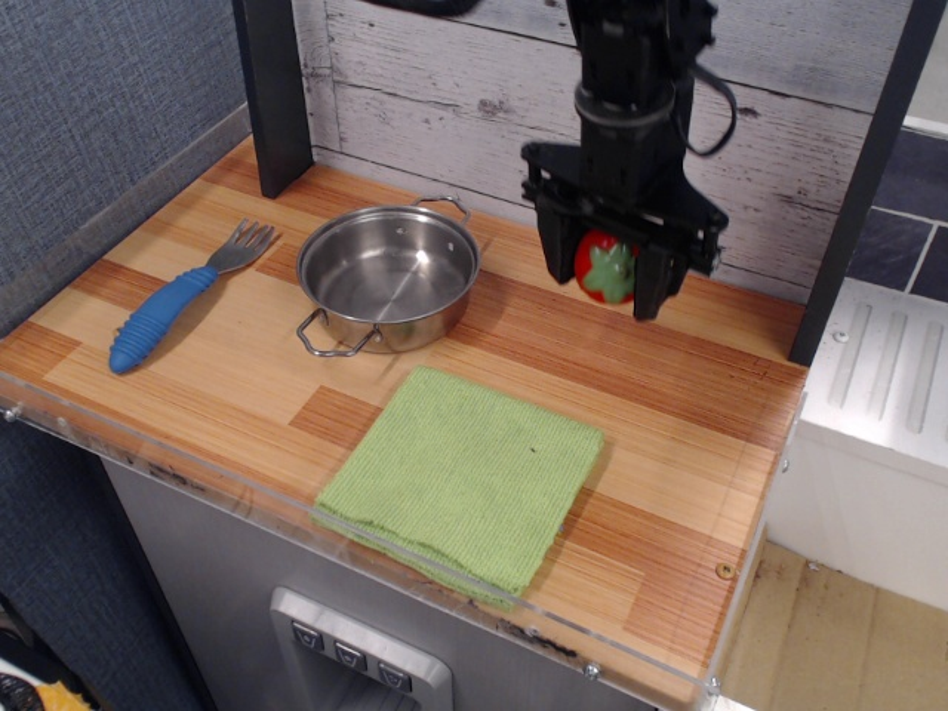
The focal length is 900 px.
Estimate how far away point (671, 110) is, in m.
0.360
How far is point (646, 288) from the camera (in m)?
0.410
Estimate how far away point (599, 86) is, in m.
0.354
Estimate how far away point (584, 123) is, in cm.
37.2
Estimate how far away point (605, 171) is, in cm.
38.3
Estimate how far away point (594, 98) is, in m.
0.360
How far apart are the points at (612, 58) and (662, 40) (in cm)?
1.9
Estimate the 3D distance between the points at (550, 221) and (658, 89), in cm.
8.8
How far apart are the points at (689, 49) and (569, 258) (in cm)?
12.7
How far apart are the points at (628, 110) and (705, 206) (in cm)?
5.8
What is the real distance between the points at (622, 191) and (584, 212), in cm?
3.6
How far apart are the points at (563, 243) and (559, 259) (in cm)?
1.0
